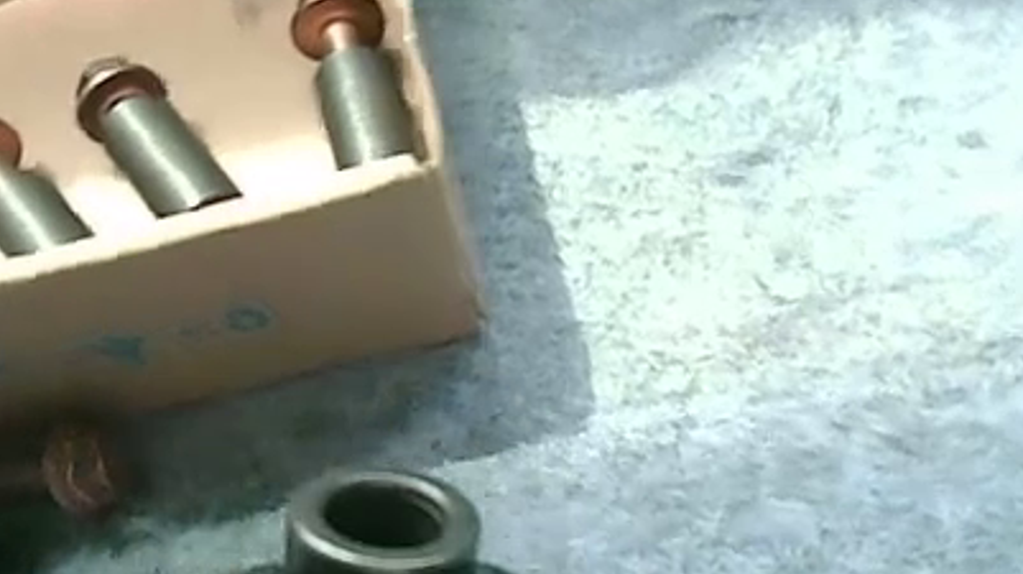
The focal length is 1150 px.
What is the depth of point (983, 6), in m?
0.223
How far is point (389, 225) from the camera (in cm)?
18.0
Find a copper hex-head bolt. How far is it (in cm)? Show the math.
Location: (338, 16)
Endpoints: (291, 26), (377, 4)
Size in pixels = √((377 - 291)² + (26 - 4)²) = 89 px
True size ≈ 1.9 cm
Depth = focal length × true size / size in pixels = 1150 × 1.9 / 89 = 24.6 cm
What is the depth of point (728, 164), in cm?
22.0
